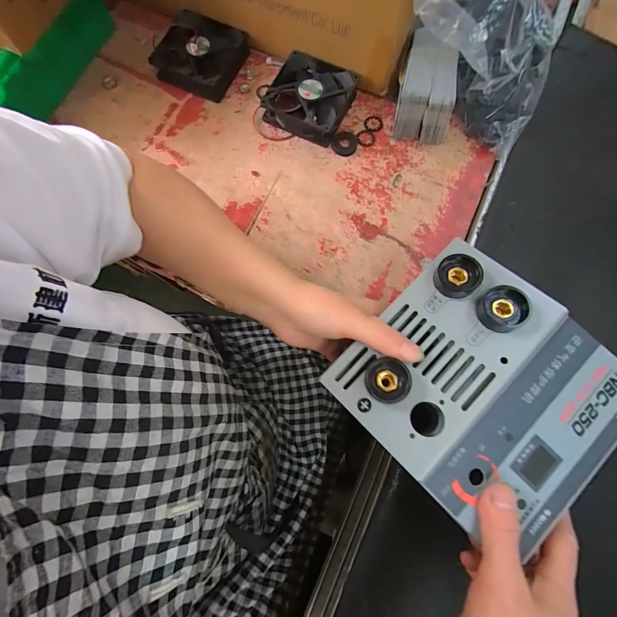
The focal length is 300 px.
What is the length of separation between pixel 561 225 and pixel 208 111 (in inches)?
17.70

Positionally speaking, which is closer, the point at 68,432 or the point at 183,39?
the point at 68,432

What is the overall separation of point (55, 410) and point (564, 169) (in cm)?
52.3

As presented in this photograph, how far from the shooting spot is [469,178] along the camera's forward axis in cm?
36.7

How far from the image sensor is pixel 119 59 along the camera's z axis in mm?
392

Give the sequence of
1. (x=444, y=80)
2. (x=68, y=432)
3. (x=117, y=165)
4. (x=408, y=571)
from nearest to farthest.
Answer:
(x=68, y=432) → (x=117, y=165) → (x=408, y=571) → (x=444, y=80)

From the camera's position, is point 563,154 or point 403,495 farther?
point 563,154

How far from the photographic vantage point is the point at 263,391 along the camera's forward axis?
402 mm

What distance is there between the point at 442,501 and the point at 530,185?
0.352m

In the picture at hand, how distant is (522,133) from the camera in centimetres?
35.6

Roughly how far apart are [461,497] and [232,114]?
45.8cm

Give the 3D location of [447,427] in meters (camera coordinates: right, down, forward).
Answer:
(0.090, 0.078, 0.196)

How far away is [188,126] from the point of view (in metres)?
0.380

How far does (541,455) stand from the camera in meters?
0.197

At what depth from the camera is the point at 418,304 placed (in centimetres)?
22.4

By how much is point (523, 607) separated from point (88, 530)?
0.234 meters

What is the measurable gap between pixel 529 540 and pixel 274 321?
0.220 meters

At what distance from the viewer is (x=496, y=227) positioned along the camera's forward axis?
33.7 centimetres

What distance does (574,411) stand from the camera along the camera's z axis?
200mm

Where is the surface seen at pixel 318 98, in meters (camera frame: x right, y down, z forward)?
(0.012, -0.248, 0.357)

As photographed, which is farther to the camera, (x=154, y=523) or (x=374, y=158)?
(x=374, y=158)

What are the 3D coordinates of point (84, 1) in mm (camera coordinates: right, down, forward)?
(-262, -359, 354)

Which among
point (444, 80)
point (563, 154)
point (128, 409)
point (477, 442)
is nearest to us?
point (128, 409)
